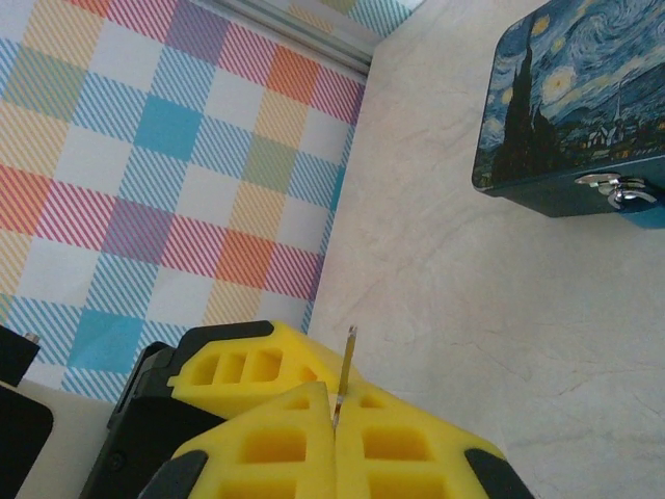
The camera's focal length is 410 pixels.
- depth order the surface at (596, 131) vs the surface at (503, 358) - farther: The surface at (503, 358)
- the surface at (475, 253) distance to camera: 37.8 cm
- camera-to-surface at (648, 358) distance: 23.2 cm
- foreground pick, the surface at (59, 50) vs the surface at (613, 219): The surface at (613, 219)
